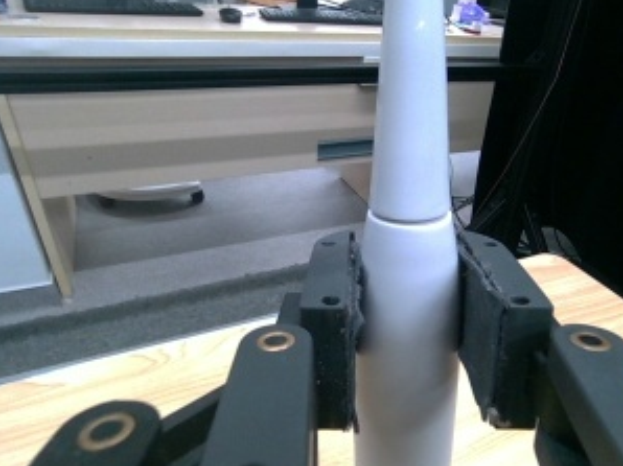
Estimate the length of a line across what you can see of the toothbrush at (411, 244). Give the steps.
Physical size: about 1.9 cm
Edge pixels: (362, 244), (454, 244)
Apparent size = 454 - 362 = 92 px
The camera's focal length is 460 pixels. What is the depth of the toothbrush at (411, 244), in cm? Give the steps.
Distance = focal length * physical size / apparent size = 460 * 1.9 / 92 = 9.5 cm
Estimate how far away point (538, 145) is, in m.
1.310
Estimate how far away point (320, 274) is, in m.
0.086
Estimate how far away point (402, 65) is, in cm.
8.6
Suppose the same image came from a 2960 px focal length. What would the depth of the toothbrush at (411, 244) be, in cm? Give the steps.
Distance = focal length * physical size / apparent size = 2960 * 1.9 / 92 = 61.1 cm
